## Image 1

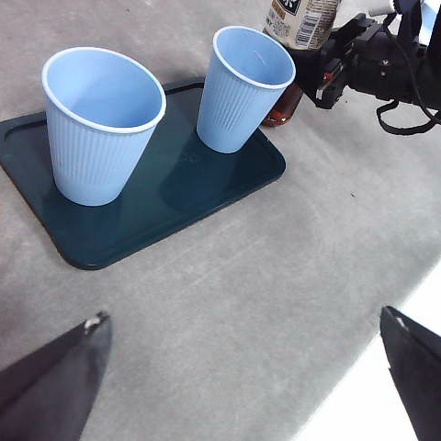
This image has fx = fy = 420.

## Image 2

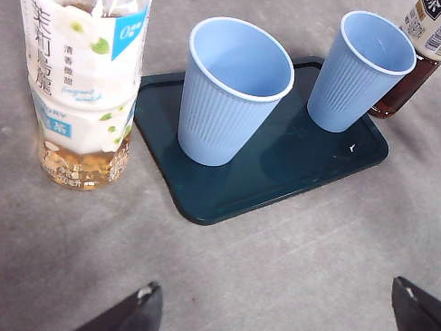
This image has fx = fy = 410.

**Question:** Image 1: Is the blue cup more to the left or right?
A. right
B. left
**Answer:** B

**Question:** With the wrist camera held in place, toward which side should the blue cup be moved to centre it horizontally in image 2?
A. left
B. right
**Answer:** A

